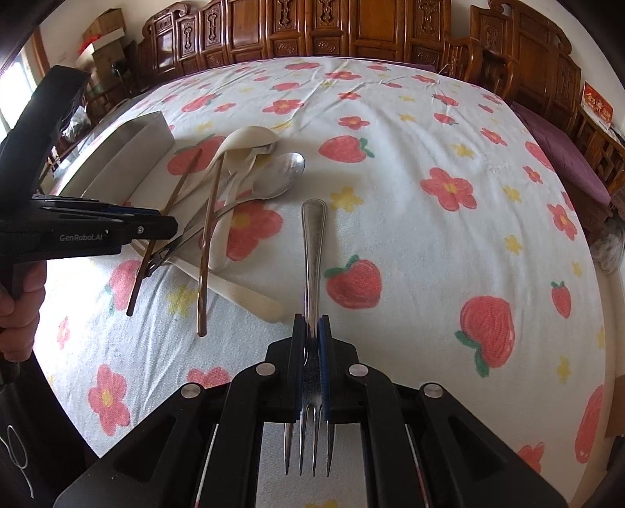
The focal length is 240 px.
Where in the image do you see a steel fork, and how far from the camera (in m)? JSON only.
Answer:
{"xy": [312, 234], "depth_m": 0.163}

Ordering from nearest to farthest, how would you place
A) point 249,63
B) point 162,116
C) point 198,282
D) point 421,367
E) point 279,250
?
point 421,367 < point 198,282 < point 279,250 < point 162,116 < point 249,63

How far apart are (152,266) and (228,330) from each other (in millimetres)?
85

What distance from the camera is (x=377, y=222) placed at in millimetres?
168

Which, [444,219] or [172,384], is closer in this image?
[172,384]

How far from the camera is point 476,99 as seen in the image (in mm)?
314

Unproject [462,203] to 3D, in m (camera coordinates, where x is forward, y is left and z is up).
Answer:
(0.172, -0.130, 0.051)

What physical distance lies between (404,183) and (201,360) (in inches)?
8.00

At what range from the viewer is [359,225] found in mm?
168

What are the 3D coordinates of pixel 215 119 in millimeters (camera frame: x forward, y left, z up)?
(291, 143, 214)

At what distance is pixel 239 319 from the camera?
0.460ft

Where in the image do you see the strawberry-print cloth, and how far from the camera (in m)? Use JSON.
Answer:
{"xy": [429, 234], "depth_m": 0.160}

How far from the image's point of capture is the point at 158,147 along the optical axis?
242mm

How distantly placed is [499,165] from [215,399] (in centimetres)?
33.1

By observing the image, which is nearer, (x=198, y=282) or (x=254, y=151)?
(x=198, y=282)

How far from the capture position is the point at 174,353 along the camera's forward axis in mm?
131

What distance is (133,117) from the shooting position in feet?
1.40

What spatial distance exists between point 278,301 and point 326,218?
0.230 feet

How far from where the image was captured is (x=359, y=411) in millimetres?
67
